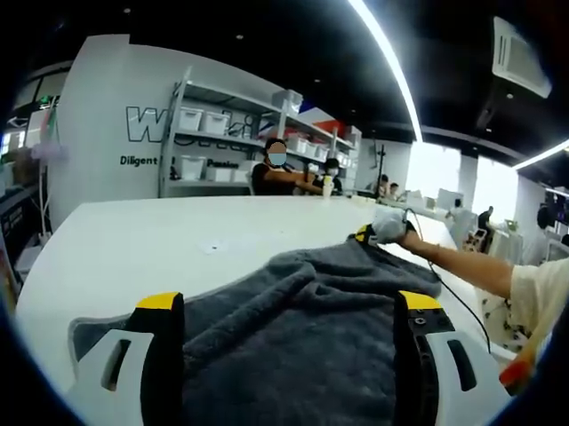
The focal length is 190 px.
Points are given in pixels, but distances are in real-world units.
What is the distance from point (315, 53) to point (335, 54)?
0.312m

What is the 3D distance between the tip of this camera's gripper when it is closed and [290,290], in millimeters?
134

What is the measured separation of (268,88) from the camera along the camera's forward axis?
2.924 meters

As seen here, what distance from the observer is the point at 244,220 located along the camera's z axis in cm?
65.2

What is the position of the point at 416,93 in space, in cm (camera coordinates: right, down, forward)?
(266.0, -246.8, 262.9)

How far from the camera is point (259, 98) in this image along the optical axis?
9.332 ft

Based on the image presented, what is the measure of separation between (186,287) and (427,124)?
6188mm

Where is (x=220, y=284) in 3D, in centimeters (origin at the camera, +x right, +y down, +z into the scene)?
(-10.9, 11.7, 27.8)

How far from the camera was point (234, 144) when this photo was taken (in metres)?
2.770

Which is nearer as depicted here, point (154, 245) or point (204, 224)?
point (154, 245)

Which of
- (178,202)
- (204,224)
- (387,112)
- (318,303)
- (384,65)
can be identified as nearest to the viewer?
(318,303)

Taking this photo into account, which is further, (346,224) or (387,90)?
(387,90)

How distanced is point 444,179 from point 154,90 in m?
7.260

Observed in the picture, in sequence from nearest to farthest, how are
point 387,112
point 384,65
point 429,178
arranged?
point 384,65 → point 387,112 → point 429,178

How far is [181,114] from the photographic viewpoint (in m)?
1.543

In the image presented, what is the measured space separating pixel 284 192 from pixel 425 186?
5.466 meters

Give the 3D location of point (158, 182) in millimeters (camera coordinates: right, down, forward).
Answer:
(-1714, -402, 2053)

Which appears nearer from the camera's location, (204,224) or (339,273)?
(339,273)

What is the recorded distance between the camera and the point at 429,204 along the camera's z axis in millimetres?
3286

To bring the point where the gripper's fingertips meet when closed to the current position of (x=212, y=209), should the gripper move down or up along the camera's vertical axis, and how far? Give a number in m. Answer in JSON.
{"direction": "up", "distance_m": 0.065}

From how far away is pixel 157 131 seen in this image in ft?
6.049

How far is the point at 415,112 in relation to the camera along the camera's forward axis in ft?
8.987

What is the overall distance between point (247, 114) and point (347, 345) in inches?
128.35

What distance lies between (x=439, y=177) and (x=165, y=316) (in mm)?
6701

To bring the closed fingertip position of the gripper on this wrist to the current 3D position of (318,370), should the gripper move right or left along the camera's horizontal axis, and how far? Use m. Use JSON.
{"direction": "right", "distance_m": 0.034}

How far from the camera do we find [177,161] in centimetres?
217.6

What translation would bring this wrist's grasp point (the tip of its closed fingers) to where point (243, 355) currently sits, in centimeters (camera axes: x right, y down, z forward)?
(-4.4, 9.7, 2.5)
